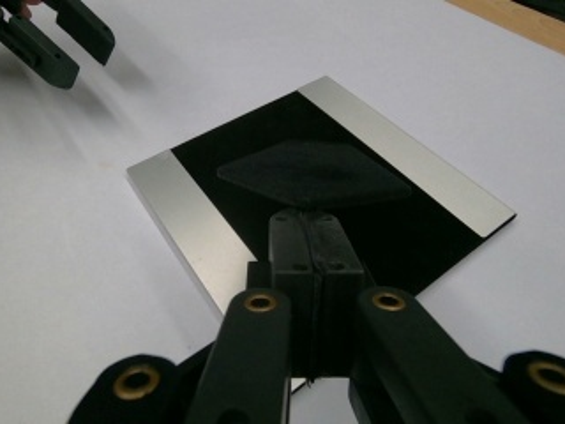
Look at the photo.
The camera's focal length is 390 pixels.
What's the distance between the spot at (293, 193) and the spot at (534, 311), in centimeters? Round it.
13 cm or so.

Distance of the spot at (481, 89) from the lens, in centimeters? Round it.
29 cm from the camera.

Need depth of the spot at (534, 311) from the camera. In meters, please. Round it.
0.19 m from the camera.

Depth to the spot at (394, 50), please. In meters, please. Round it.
Approximately 0.32 m.

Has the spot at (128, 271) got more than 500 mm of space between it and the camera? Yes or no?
no

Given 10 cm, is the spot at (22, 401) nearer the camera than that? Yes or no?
no

